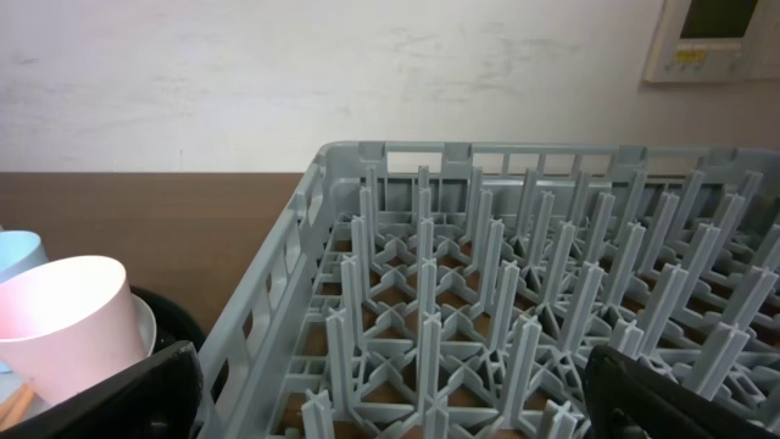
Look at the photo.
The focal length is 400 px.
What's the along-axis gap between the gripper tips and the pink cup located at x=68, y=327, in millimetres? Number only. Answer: 96
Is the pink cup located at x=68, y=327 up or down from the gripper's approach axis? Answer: down
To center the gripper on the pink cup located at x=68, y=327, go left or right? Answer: left
